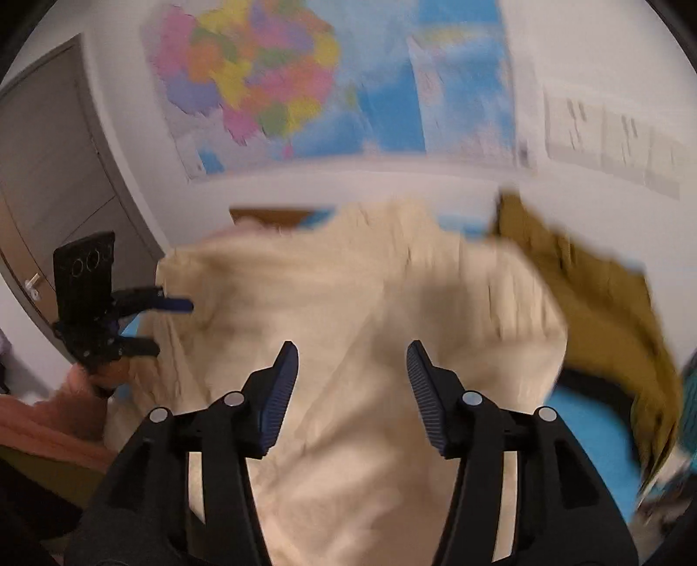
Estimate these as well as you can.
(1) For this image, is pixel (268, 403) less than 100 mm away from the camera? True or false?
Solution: true
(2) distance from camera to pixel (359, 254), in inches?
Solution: 16.8 in
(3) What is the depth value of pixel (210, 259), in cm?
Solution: 42.8 cm
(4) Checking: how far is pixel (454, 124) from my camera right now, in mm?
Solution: 330 mm
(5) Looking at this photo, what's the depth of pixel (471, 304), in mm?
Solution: 302 mm
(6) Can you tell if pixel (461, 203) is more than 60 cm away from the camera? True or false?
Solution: false
